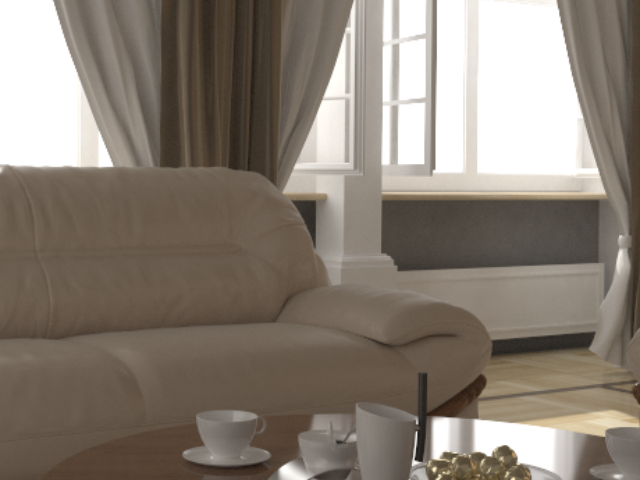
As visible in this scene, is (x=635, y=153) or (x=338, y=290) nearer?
(x=338, y=290)

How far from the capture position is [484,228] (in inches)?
243

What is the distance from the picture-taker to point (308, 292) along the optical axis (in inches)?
141

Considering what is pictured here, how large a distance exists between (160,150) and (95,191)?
85 centimetres

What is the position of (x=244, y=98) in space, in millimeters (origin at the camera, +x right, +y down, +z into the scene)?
(-271, -507, 4384)

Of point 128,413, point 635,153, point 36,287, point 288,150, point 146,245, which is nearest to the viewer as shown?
point 128,413

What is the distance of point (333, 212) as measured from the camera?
526 cm

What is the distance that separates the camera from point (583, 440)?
2340 mm

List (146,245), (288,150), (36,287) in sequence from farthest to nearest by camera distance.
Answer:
(288,150) → (146,245) → (36,287)

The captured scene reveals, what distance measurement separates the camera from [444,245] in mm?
6014

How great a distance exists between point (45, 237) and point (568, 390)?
2.73 m

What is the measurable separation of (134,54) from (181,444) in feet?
7.51

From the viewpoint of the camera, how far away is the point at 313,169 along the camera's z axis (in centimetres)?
512

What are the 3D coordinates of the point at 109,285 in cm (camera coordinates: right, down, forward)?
(-56, 12, 323)

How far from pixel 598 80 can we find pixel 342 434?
3.92 meters

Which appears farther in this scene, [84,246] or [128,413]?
[84,246]

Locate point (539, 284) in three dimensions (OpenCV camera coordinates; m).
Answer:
(1.08, 0.22, 6.24)

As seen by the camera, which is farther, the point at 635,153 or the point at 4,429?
the point at 635,153

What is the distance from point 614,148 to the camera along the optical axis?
562 cm

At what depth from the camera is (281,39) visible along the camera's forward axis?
4416 mm

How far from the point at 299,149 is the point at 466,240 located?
1.70 m

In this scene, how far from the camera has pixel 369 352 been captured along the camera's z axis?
123 inches

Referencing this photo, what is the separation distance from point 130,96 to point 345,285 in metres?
1.15
